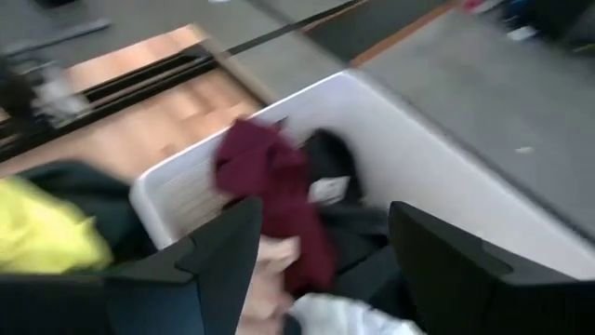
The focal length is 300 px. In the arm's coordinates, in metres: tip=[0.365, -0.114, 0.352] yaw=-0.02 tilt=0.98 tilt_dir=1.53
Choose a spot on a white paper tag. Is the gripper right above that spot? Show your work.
White paper tag: pixel (327, 190)
Going straight down, the gripper lands at: (296, 325)
Gap right in the picture: about 0.034 m
Gap up in the picture: about 0.138 m
Picture right, in the arm's axes = (cos(yaw), sin(yaw)) = (cos(-0.02), sin(-0.02)) = (1.000, -0.020)
Picture up, in the arm's axes = (-sin(yaw), cos(yaw)) = (0.020, 1.000)
Move = gap right * picture right + gap up * picture up = 0.034 * (1.000, -0.020) + 0.138 * (0.020, 1.000) = (0.037, 0.137) m
New position = tip + move = (0.365, -0.114) + (0.037, 0.137) = (0.402, 0.023) m
Length of the move = sqrt(0.037^2 + 0.137^2) = 0.142 m
Lined up (within 0.02 m)? 0.142 >= 0.02, so no
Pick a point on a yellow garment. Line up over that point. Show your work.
Yellow garment: pixel (52, 243)
Going straight down, the gripper lands at: (296, 325)
Gap right in the picture: about -0.244 m
Gap up in the picture: about 0.061 m
Picture right, in the arm's axes = (cos(yaw), sin(yaw)) = (cos(-0.02), sin(-0.02)) = (1.000, -0.020)
Picture up, in the arm's axes = (-sin(yaw), cos(yaw)) = (0.020, 1.000)
Move = gap right * picture right + gap up * picture up = -0.244 * (1.000, -0.020) + 0.061 * (0.020, 1.000) = (-0.243, 0.066) m
New position = tip + move = (0.365, -0.114) + (-0.243, 0.066) = (0.122, -0.048) m
Length of the move = sqrt((-0.243)^2 + 0.066^2) = 0.252 m
Lined up to begin with (within 0.02 m)? 0.252 >= 0.02, so no
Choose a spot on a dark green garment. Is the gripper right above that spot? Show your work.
Dark green garment: pixel (67, 178)
Going straight down, the gripper lands at: (296, 325)
Gap right in the picture: about -0.275 m
Gap up in the picture: about 0.147 m
Picture right, in the arm's axes = (cos(yaw), sin(yaw)) = (cos(-0.02), sin(-0.02)) = (1.000, -0.020)
Picture up, in the arm's axes = (-sin(yaw), cos(yaw)) = (0.020, 1.000)
Move = gap right * picture right + gap up * picture up = -0.275 * (1.000, -0.020) + 0.147 * (0.020, 1.000) = (-0.272, 0.152) m
New position = tip + move = (0.365, -0.114) + (-0.272, 0.152) = (0.093, 0.038) m
Length of the move = sqrt((-0.272)^2 + 0.152^2) = 0.312 m
Lined up (within 0.02 m)? 0.312 >= 0.02, so no
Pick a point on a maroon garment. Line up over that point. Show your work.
Maroon garment: pixel (261, 167)
Going straight down, the gripper lands at: (296, 325)
Gap right in the picture: about -0.042 m
Gap up in the picture: about 0.138 m
Picture right, in the arm's axes = (cos(yaw), sin(yaw)) = (cos(-0.02), sin(-0.02)) = (1.000, -0.020)
Picture up, in the arm's axes = (-sin(yaw), cos(yaw)) = (0.020, 1.000)
Move = gap right * picture right + gap up * picture up = -0.042 * (1.000, -0.020) + 0.138 * (0.020, 1.000) = (-0.039, 0.139) m
New position = tip + move = (0.365, -0.114) + (-0.039, 0.139) = (0.326, 0.025) m
Length of the move = sqrt((-0.039)^2 + 0.139^2) = 0.144 m
Lined up to begin with (within 0.02 m)? 0.144 >= 0.02, so no
